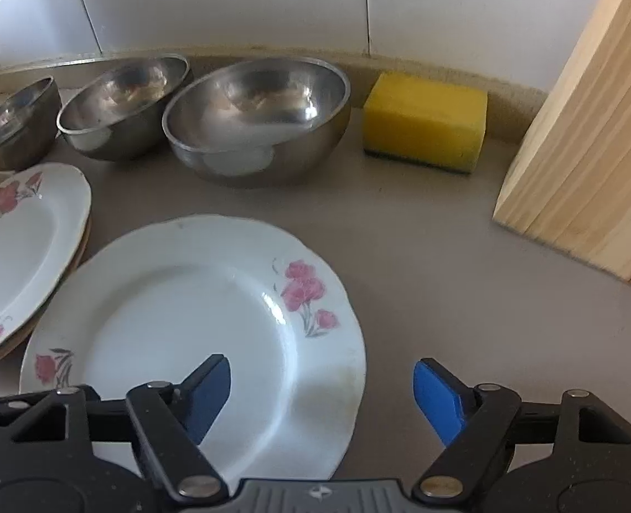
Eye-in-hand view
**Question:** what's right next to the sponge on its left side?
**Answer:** a shiny metal bowl

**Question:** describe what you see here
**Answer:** a gripper with blue pads is reaching over a greyish surface with white plates decorated with pink flowers. behind them are three shiny metal bowls and a yellow sponge against a pale tiled wall. part of a light wooden object sticks in on the right.

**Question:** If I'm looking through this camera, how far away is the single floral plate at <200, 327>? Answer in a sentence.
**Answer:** The camera's distance to the single floral plate at <200, 327> comes out to 19.1 cm.

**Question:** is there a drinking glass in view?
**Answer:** no, there's no drinking glass in view.

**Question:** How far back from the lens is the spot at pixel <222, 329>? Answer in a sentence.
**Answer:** The spot at pixel <222, 329> lies at roughly 18.9 cm from the camera.

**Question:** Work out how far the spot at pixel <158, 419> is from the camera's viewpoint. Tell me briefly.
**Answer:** The spot at pixel <158, 419> sits 7.5 cm from the camera.

